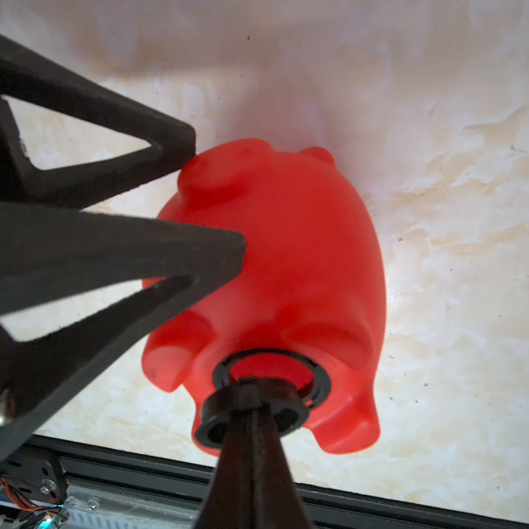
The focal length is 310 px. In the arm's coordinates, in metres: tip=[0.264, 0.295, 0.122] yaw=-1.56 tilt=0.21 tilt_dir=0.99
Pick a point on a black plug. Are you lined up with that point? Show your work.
Black plug: pixel (214, 415)
Going straight down, the gripper lands at: (285, 266)
Error right in the image: about -0.009 m
Error up in the image: about 0.009 m (as if seen from straight overhead; perspective puts the point's pixel below the landing spot)
Image right, in the arm's axes = (cos(yaw), sin(yaw)) = (cos(-1.56), sin(-1.56)) = (0.011, -1.000)
Image up, in the arm's axes = (-sin(yaw), cos(yaw)) = (1.000, 0.011)
Move = error right * image right + error up * image up = -0.009 * (0.011, -1.000) + 0.009 * (1.000, 0.011) = (0.009, 0.009) m
New position = tip + move = (0.264, 0.295) + (0.009, 0.009) = (0.273, 0.304) m
Length of the move = sqrt(0.009^2 + 0.009^2) = 0.013 m
Lined up (within 0.02 m)? 0.013 < 0.02, so yes
